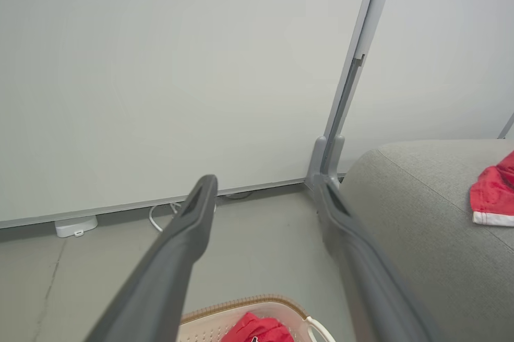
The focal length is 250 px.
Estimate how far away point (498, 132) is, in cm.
128.2
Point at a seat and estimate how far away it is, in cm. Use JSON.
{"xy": [507, 282], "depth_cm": 33.2}
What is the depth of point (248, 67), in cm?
61.2
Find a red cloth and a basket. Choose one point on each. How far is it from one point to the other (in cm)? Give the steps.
Red cloth: pixel (259, 339), depth ~ 38.5 cm
Basket: pixel (208, 321), depth ~ 39.7 cm
Difference in the image plane ~ 8.4 cm
Depth difference = 39.7 - 38.5 = 1.2 cm
Straight-line distance = sqrt(difference in the image plane**2 + depth difference**2) = sqrt(8.4**2 + 1.2**2) = 8.5 cm
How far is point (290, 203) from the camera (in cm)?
90.3
